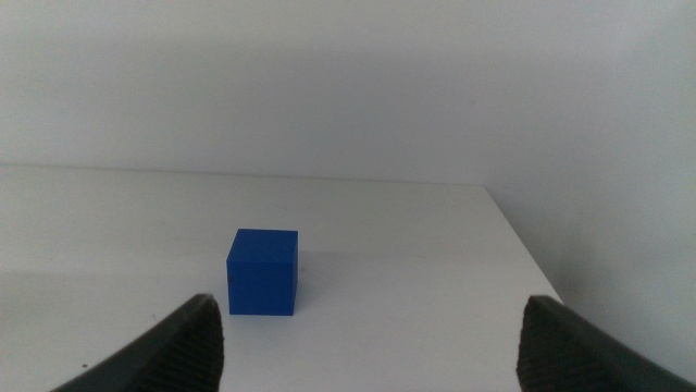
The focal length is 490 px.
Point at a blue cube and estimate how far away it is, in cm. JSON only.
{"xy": [262, 259], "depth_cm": 37.3}
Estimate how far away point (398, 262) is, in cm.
47.9
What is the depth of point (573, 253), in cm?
67.8
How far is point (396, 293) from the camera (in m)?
0.43
